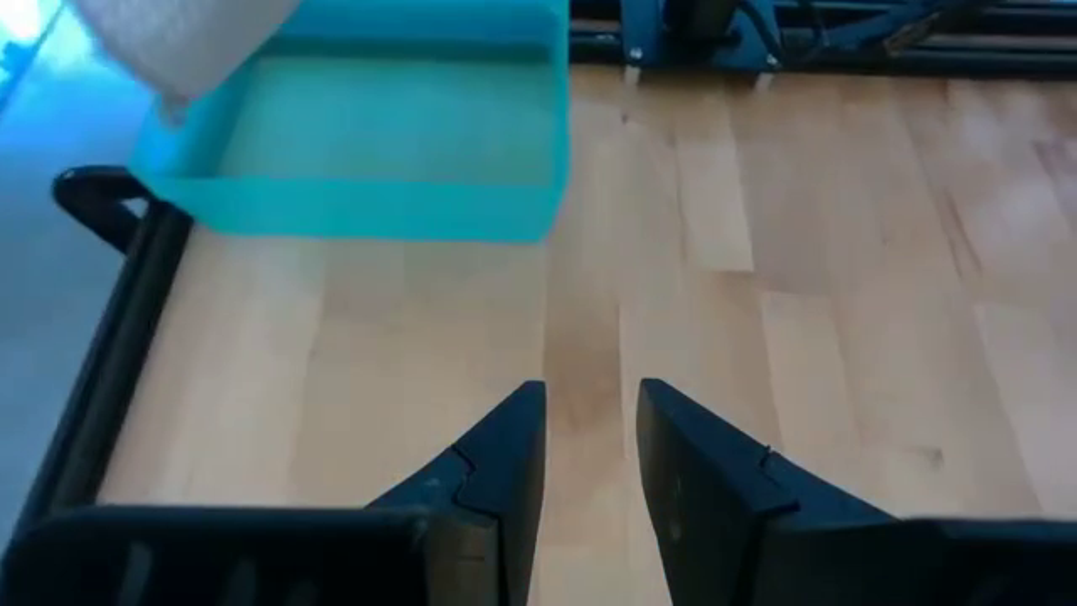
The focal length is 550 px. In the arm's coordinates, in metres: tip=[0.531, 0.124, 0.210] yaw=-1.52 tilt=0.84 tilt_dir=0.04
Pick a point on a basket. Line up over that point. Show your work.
Basket: at (387, 143)
Going straight down, the gripper lands at: (562, 527)
Offset right in the picture ≈ -0.121 m
Offset up in the picture ≈ 0.255 m
Picture right, in the arm's axes = (cos(yaw), sin(yaw)) = (cos(-1.52), sin(-1.52)) = (0.051, -0.999)
Picture up, in the arm's axes = (-sin(yaw), cos(yaw)) = (0.999, 0.051)
Move = offset right * picture right + offset up * picture up = -0.121 * (0.051, -0.999) + 0.255 * (0.999, 0.051) = (0.249, 0.134) m
Goal = tip + move = (0.531, 0.124) + (0.249, 0.134) = (0.780, 0.258) m
Length of the move = sqrt(0.249^2 + 0.134^2) = 0.283 m
Lined up already (within 0.02 m)? 0.283 >= 0.02, so no
